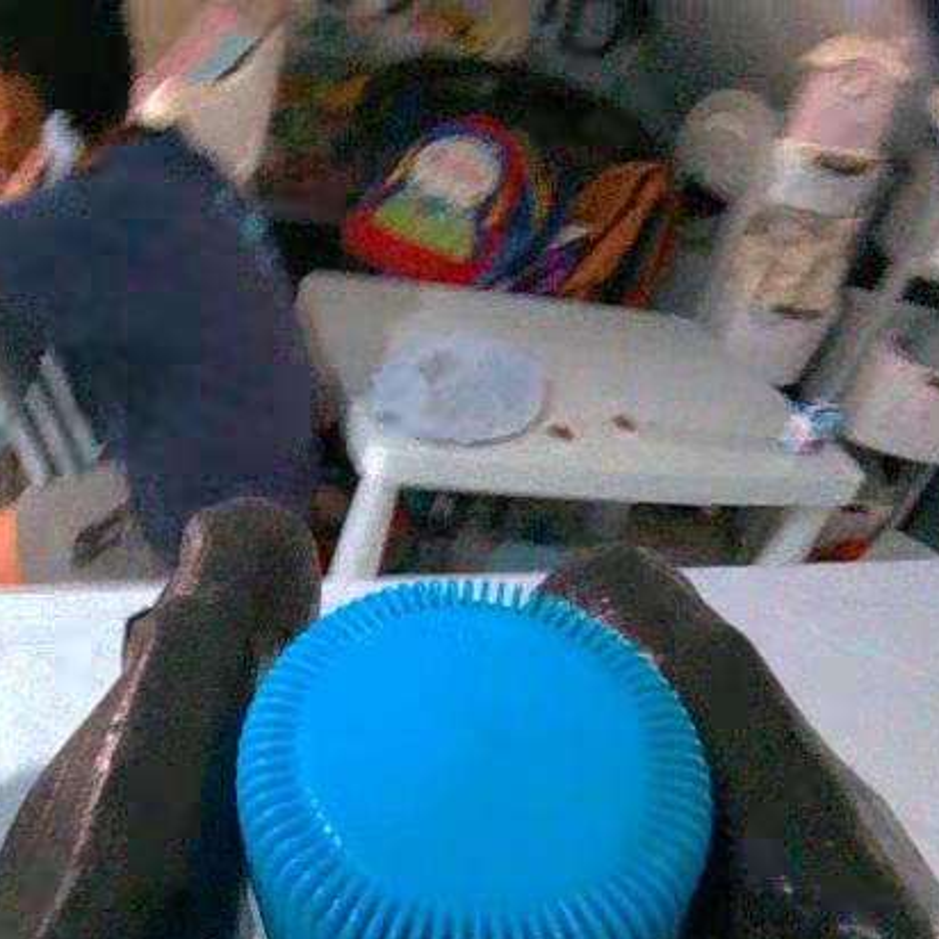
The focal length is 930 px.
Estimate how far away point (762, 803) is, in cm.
6.3
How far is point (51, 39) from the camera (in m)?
0.90
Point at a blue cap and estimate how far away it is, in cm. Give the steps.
Pixel: (475, 785)
Edge pixels: (242, 827), (709, 827)
Size in the image = 709 − 242 = 467 px
True size ≈ 3.1 cm
Distance from the camera = focal length × true size / size in the image = 930 × 3.1 / 467 = 6.2 cm
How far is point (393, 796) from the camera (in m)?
0.06
